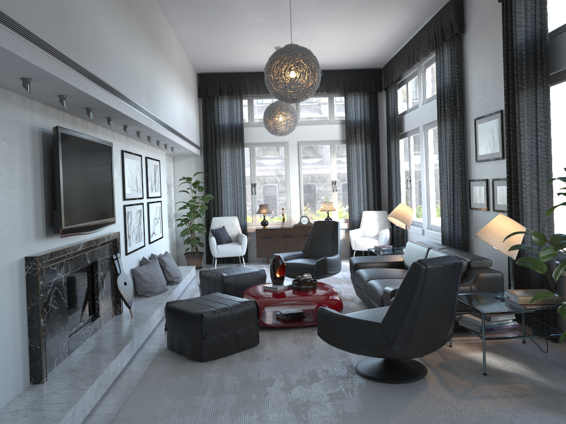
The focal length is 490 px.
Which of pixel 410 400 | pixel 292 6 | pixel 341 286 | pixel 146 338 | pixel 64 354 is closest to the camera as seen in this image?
pixel 410 400

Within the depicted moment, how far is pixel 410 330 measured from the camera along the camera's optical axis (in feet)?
9.50

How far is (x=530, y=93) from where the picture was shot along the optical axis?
3902 millimetres

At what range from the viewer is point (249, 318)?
3881 millimetres

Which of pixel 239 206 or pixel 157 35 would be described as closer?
pixel 157 35

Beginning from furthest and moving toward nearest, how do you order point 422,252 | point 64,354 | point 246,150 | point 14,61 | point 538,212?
point 246,150, point 422,252, point 538,212, point 64,354, point 14,61

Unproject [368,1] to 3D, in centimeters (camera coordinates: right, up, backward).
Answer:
(96, 212, -545)

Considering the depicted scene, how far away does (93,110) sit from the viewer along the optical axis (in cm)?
356

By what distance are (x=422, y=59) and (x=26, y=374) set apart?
598 cm

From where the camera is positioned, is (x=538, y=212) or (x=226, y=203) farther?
(x=226, y=203)

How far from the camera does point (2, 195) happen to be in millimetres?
2690

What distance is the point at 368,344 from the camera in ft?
9.81

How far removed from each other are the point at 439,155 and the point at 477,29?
1539 millimetres

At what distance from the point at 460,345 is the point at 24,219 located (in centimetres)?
320

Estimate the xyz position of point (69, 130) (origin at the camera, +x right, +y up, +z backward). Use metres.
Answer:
(-1.46, 0.43, -3.37)

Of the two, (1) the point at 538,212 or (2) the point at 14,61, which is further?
(1) the point at 538,212

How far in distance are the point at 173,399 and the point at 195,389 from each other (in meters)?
0.18

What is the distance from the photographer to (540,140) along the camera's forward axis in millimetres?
3836

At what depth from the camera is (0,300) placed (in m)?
2.63

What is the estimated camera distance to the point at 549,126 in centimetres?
372

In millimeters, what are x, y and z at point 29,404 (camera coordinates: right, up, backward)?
(-1370, -1145, -2642)

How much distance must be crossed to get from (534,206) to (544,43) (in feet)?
4.14

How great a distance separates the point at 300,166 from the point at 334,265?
314 cm
